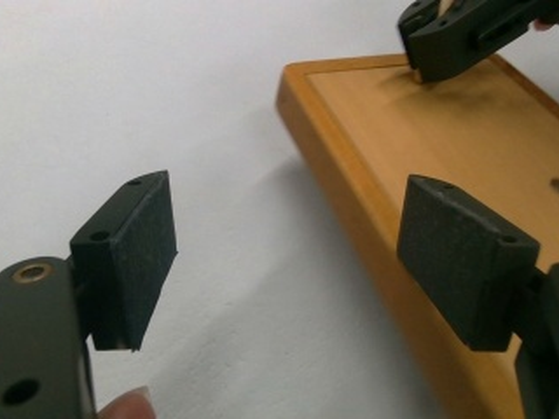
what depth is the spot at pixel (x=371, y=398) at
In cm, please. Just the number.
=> 13.0
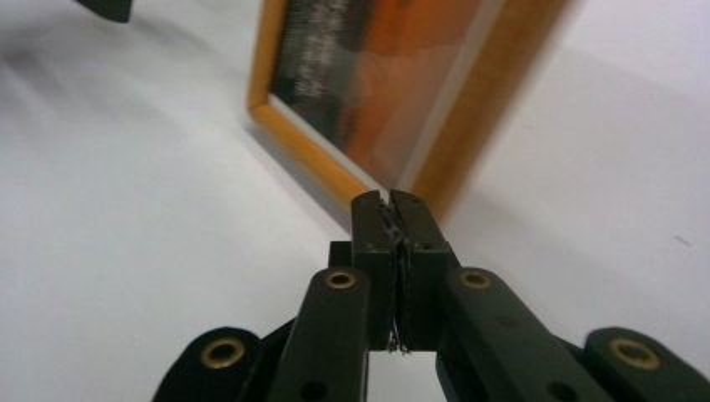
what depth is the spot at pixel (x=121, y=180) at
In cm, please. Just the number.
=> 18.5
